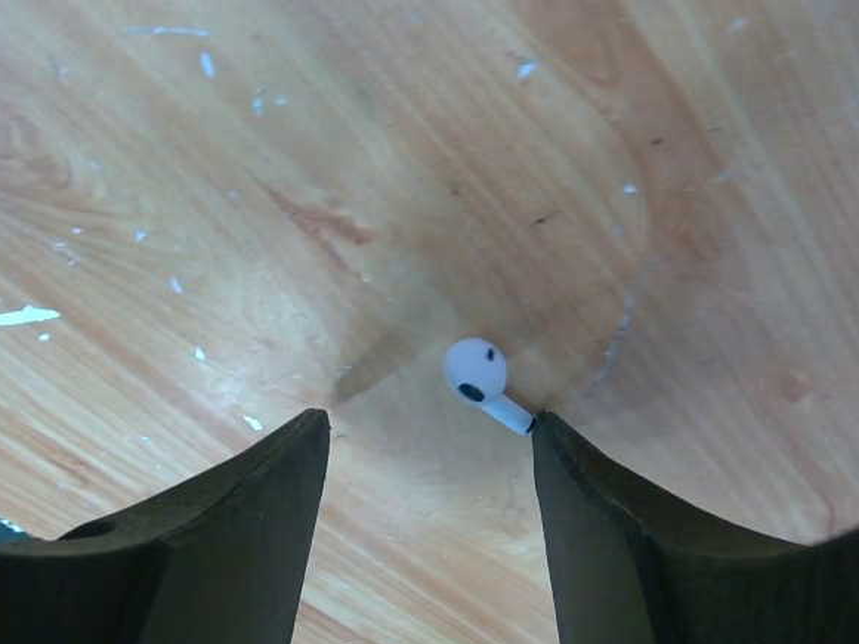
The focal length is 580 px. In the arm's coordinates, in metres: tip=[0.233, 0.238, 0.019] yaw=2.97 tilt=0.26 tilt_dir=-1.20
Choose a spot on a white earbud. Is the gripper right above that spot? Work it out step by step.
White earbud: at (476, 365)
Where the gripper would land: (432, 411)
Gap right in the picture: about 0.012 m
Gap up in the picture: about 0.020 m
Picture right, in the arm's axes = (cos(yaw), sin(yaw)) = (cos(2.97), sin(2.97)) = (-0.985, 0.171)
Picture up, in the arm's axes = (-sin(yaw), cos(yaw)) = (-0.171, -0.985)
Move = gap right * picture right + gap up * picture up = 0.012 * (-0.985, 0.171) + 0.020 * (-0.171, -0.985) = (-0.015, -0.018) m
Target = tip + move = (0.233, 0.238) + (-0.015, -0.018) = (0.218, 0.220) m
Length of the move = sqrt((-0.015)^2 + (-0.018)^2) = 0.023 m
Lined up (within 0.02 m)? 0.023 >= 0.02, so no
